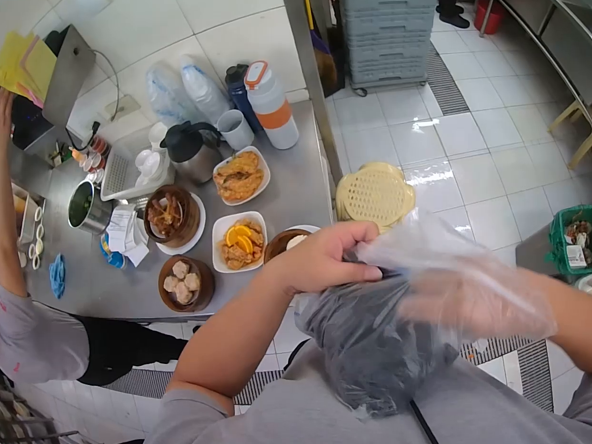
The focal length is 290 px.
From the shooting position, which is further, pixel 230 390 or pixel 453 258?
pixel 230 390

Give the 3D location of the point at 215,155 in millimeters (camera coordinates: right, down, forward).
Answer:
(-238, -188, 819)

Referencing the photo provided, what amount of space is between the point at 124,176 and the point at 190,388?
33.60 inches

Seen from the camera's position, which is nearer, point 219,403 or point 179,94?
point 219,403

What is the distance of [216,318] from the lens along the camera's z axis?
390mm

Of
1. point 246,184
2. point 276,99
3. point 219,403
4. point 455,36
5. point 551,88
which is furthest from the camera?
point 455,36

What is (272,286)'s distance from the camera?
36.4 cm

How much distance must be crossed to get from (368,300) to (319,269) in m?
0.075

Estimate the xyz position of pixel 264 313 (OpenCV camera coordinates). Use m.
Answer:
(-0.043, 0.117, 0.365)

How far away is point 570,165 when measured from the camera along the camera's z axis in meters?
1.245

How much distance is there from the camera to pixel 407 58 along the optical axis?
1.524 metres

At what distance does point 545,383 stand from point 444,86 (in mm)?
2098

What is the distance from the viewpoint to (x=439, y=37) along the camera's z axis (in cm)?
183.6

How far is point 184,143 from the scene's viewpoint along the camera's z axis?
2.441 feet

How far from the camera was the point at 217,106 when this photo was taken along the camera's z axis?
2.461 feet

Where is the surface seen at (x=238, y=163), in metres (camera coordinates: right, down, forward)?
(-0.150, -0.148, 0.737)

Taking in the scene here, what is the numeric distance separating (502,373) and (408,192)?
3.848 ft

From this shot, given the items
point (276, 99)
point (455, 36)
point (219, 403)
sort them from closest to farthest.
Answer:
point (219, 403) < point (276, 99) < point (455, 36)

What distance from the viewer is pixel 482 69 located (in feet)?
5.417

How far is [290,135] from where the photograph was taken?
2.630 ft

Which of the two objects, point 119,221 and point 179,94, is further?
point 119,221

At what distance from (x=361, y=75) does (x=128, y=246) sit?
1.560 metres

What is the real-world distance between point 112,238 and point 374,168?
103.3 centimetres
